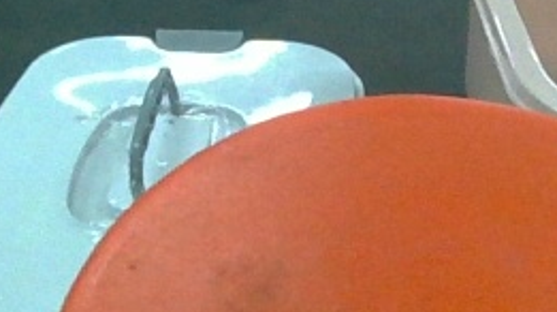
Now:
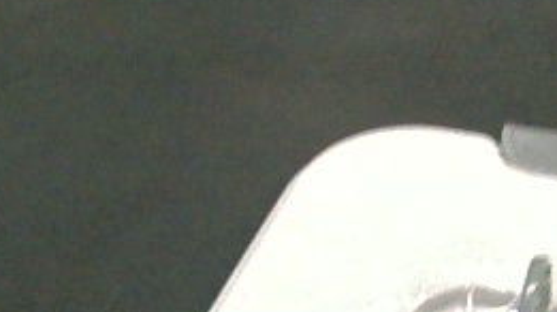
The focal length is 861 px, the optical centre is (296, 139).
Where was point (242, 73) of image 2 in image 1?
out of view
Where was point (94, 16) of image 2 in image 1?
out of view
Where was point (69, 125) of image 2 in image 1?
out of view
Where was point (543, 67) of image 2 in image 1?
[187, 6]
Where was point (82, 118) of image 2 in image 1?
out of view
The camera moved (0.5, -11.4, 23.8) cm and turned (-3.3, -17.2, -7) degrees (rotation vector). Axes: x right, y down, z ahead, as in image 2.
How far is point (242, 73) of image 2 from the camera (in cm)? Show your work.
In image 1: out of view, so can't triangulate
Depth by eye: about 50.1 cm
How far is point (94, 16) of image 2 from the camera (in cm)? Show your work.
In image 1: out of view, so can't triangulate
Depth by eye: about 57.8 cm
